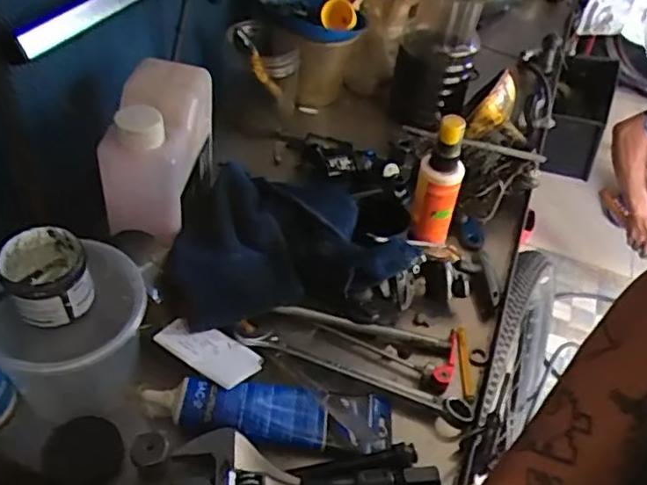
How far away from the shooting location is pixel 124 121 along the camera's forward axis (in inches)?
18.02

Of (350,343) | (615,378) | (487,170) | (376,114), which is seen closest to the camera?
(615,378)

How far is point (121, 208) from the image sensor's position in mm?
513

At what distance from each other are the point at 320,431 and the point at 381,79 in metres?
0.560

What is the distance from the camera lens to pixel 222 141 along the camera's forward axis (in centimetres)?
71.6

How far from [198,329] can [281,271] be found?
0.089 metres

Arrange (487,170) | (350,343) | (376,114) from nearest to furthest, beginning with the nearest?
1. (350,343)
2. (487,170)
3. (376,114)

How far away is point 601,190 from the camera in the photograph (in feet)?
6.697

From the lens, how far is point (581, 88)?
132.3 centimetres

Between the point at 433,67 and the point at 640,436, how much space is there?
566 mm

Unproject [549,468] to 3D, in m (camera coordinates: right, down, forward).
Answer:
(0.119, 0.119, 0.319)

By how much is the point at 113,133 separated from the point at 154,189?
0.060m

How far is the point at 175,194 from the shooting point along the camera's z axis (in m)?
0.508

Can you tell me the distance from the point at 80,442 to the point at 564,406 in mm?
346

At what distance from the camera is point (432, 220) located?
24.78 inches

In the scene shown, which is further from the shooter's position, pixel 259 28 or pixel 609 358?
pixel 259 28

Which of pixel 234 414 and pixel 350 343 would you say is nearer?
pixel 234 414

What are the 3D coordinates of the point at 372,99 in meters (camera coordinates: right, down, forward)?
(0.070, -0.206, 0.880)

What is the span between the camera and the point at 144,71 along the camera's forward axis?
1.666 ft

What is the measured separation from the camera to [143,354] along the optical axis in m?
0.513

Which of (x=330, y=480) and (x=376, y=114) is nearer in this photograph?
(x=330, y=480)

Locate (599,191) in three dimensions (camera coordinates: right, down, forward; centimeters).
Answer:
(92.5, -17.3, 203.3)

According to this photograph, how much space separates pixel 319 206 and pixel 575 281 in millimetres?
1537
